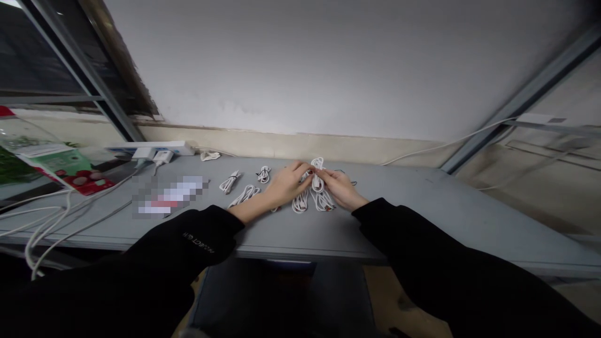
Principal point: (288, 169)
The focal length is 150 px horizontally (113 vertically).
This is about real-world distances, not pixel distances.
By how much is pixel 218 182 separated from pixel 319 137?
37.2 centimetres

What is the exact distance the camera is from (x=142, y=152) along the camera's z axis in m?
0.46

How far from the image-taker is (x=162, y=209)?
0.32 meters

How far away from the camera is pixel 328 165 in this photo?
536 millimetres

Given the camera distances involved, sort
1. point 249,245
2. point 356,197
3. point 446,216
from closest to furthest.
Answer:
point 249,245
point 356,197
point 446,216

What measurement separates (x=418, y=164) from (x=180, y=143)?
34.07 inches

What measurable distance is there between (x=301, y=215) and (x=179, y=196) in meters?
0.29

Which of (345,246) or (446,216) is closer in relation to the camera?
(345,246)

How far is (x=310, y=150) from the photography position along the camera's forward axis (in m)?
0.54

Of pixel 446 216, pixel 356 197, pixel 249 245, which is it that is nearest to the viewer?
pixel 249 245

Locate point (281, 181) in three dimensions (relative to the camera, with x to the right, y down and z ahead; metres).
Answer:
(-0.012, 0.029, 0.262)

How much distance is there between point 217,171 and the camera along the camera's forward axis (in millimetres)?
454

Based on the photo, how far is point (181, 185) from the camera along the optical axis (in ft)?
1.16

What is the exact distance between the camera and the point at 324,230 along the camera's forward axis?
290 mm

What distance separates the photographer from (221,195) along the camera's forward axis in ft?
1.16

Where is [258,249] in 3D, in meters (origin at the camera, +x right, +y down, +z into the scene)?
(-0.049, 0.175, 0.246)

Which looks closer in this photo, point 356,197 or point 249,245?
point 249,245

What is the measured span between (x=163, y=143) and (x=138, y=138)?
4.84 inches

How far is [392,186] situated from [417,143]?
0.23 m

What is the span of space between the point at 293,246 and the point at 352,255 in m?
0.10

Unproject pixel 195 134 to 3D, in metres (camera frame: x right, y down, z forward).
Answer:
(-0.328, -0.164, 0.521)

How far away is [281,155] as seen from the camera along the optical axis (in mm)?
561
